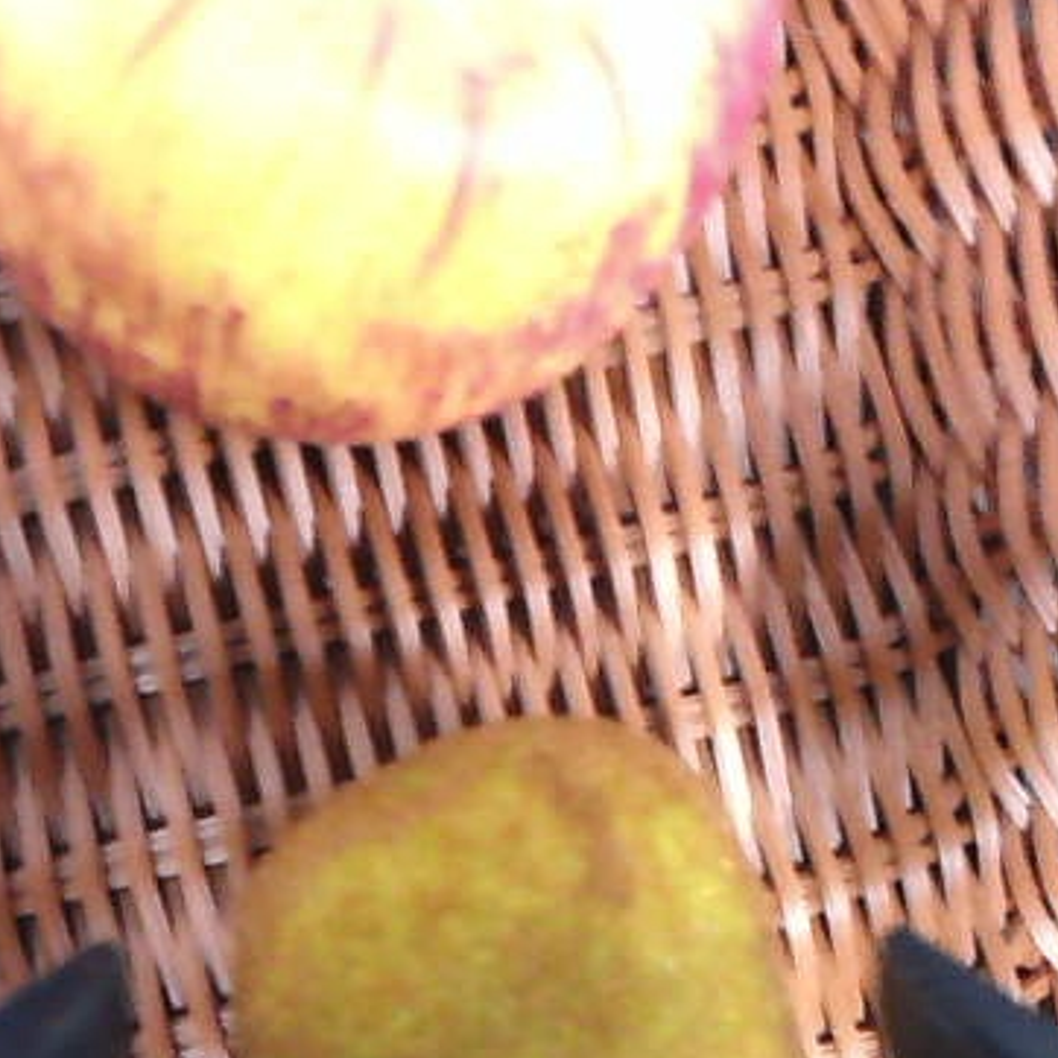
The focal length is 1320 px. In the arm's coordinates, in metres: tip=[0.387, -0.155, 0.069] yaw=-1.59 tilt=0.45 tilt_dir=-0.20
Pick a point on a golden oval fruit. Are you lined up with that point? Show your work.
Golden oval fruit: at (533, 1030)
Going straight down, the gripper lands at: (518, 972)
Offset right in the picture: about 0.000 m
Offset up in the picture: about -0.002 m
Picture right, in the arm's axes = (cos(yaw), sin(yaw)) = (cos(-1.59), sin(-1.59)) = (-0.019, -1.000)
Picture up, in the arm's axes = (-sin(yaw), cos(yaw)) = (1.000, -0.019)
Move = offset right * picture right + offset up * picture up = 0.000 * (-0.019, -1.000) + (-0.002) * (1.000, -0.019) = (-0.002, 0.000) m
Goal = tip + move = (0.387, -0.155) + (-0.002, 0.000) = (0.385, -0.155) m
Distance to move = sqrt((-0.002)^2 + 0.000^2) = 0.002 m
Lined up (within 0.02 m)? 0.002 < 0.02, so yes
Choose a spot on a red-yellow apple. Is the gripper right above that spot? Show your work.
Red-yellow apple: at (343, 156)
Going straight down, the gripper lands at: (518, 972)
Offset right in the picture: about -0.014 m
Offset up in the picture: about 0.060 m
Picture right, in the arm's axes = (cos(yaw), sin(yaw)) = (cos(-1.59), sin(-1.59)) = (-0.019, -1.000)
Picture up, in the arm's axes = (-sin(yaw), cos(yaw)) = (1.000, -0.019)
Move = offset right * picture right + offset up * picture up = -0.014 * (-0.019, -1.000) + 0.060 * (1.000, -0.019) = (0.060, 0.013) m
Goal = tip + move = (0.387, -0.155) + (0.060, 0.013) = (0.447, -0.142) m
Distance to move = sqrt(0.060^2 + 0.013^2) = 0.061 m
Lined up (within 0.02 m)? 0.061 >= 0.02, so no
